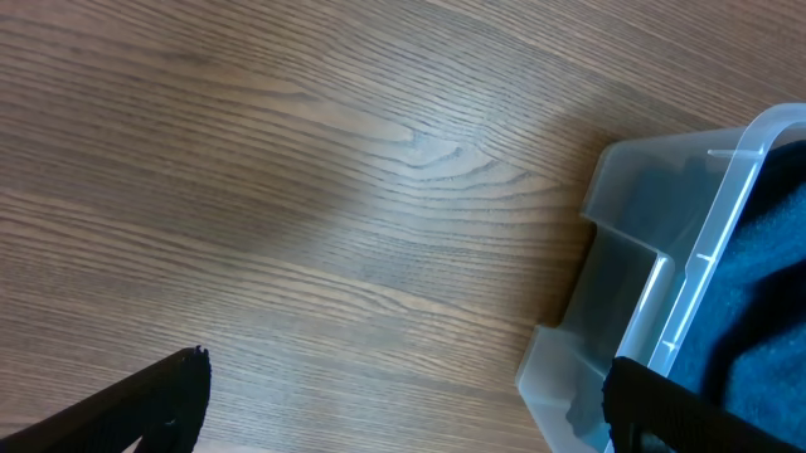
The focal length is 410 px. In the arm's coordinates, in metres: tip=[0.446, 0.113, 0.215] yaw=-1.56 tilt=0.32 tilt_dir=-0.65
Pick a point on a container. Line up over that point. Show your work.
Container: pixel (673, 181)
Spot straight below the gripper: (345, 214)
Gap right in the picture ≈ 0.200 m
Gap up in the picture ≈ 0.031 m
Picture right, in the arm's axes = (cos(yaw), sin(yaw)) = (cos(-1.56), sin(-1.56)) = (0.011, -1.000)
Picture up, in the arm's axes = (-sin(yaw), cos(yaw)) = (1.000, 0.011)
Move = gap right × picture right + gap up × picture up = 0.200 × (0.011, -1.000) + 0.031 × (1.000, 0.011) = (0.033, -0.200) m
New position = tip + move = (0.446, 0.113) + (0.033, -0.200) = (0.479, -0.087) m
Distance to move = √(0.033² + (-0.200)²) = 0.203 m
Lined up before the move (within 0.02 m)? 0.203 ≥ 0.02, so no
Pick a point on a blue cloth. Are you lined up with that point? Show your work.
Blue cloth: pixel (739, 364)
Spot straight below the gripper: (345, 214)
Gap right in the picture ≈ 0.220 m
Gap up in the picture ≈ -0.072 m
Picture right, in the arm's axes = (cos(yaw), sin(yaw)) = (cos(-1.56), sin(-1.56)) = (0.011, -1.000)
Picture up, in the arm's axes = (-sin(yaw), cos(yaw)) = (1.000, 0.011)
Move = gap right × picture right + gap up × picture up = 0.220 × (0.011, -1.000) + (-0.072) × (1.000, 0.011) = (-0.070, -0.221) m
New position = tip + move = (0.446, 0.113) + (-0.070, -0.221) = (0.376, -0.108) m
Distance to move = √((-0.070)² + (-0.221)²) = 0.232 m
Lined up (within 0.02 m)? 0.232 ≥ 0.02, so no
